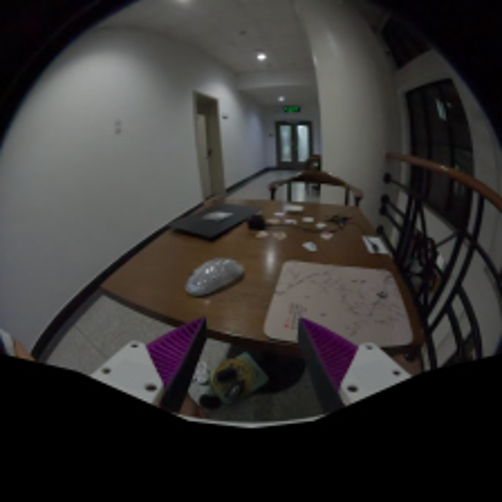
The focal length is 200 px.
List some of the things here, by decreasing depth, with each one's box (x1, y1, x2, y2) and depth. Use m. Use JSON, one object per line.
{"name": "glass double door", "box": [276, 121, 312, 168], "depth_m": 6.040}
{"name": "wooden chair", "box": [269, 170, 363, 206], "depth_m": 1.415}
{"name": "black laptop", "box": [170, 204, 260, 240], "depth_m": 0.662}
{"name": "black power adapter", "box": [249, 215, 267, 231], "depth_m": 0.613}
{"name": "gray computer mouse", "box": [186, 258, 244, 296], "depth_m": 0.377}
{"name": "beige mouse pad", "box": [264, 262, 412, 347], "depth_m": 0.303}

